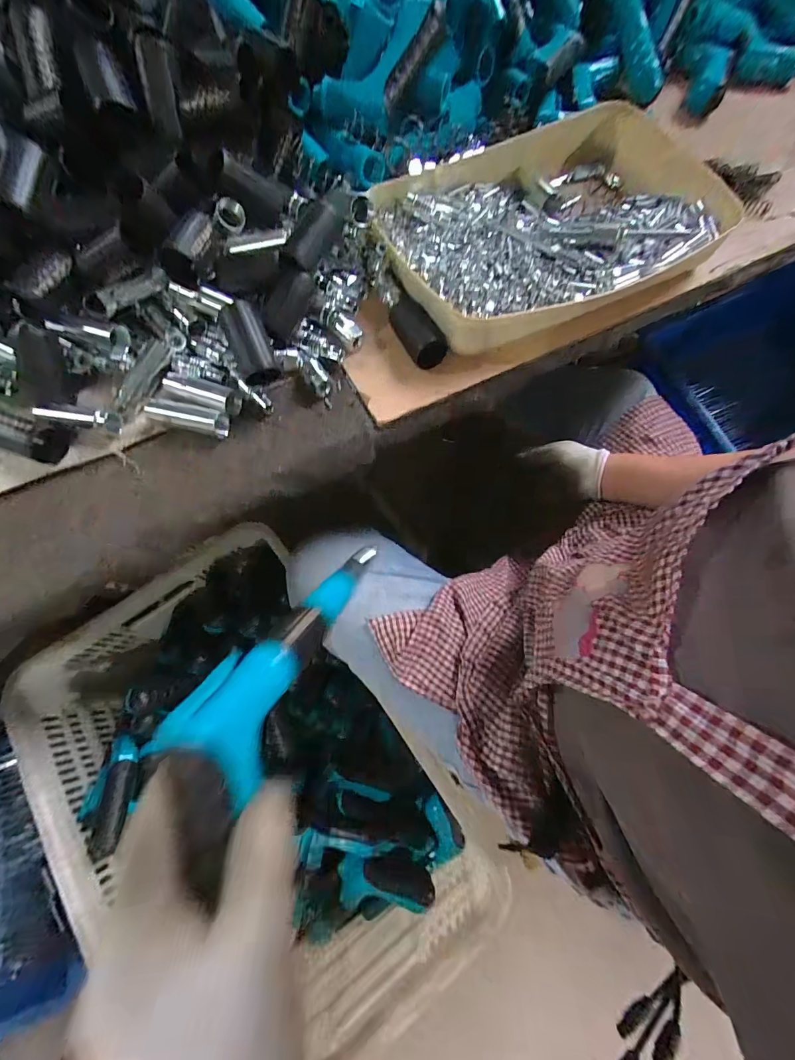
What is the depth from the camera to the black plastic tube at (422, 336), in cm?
38.0
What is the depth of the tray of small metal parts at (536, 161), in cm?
41.6
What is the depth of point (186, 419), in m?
0.349
